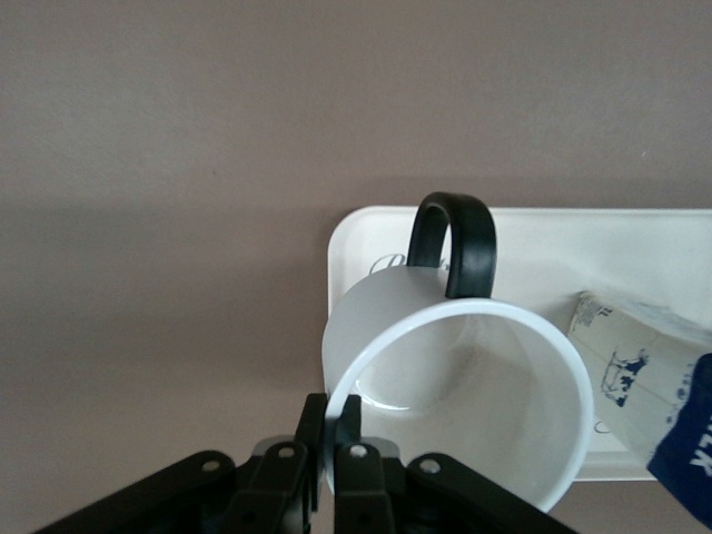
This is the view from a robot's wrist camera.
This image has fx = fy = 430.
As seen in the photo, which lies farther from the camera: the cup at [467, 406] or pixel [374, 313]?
The cup at [467, 406].
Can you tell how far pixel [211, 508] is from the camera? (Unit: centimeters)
10.7cm.
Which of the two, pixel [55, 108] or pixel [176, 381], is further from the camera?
Pixel [176, 381].
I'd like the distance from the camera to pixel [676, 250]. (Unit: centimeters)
31.6cm.
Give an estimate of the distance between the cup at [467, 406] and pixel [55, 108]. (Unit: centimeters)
32.0cm.
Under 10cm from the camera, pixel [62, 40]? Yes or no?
No.
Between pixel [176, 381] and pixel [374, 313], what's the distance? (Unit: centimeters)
24.1cm.
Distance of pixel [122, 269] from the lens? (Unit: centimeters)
31.2cm.
